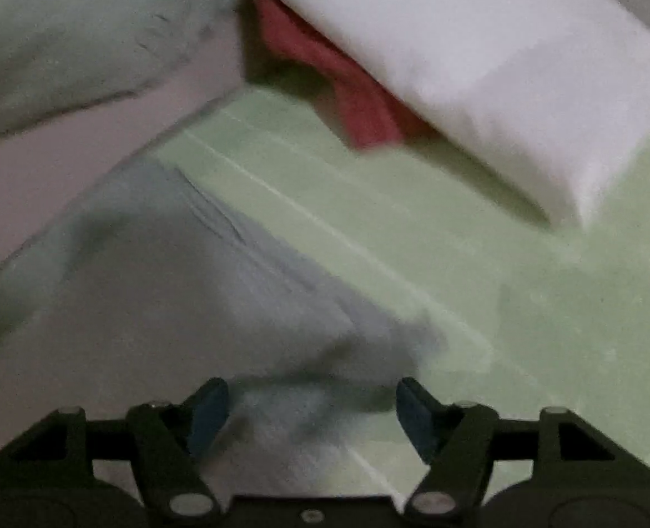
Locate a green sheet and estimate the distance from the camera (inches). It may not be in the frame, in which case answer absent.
column 501, row 297, 7.4 in

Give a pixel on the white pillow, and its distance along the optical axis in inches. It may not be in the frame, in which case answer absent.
column 489, row 47, 8.5 in

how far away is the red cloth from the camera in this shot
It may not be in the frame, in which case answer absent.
10.9 in

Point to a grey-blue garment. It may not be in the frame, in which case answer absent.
column 218, row 275

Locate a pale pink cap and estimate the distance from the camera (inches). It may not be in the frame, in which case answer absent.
absent

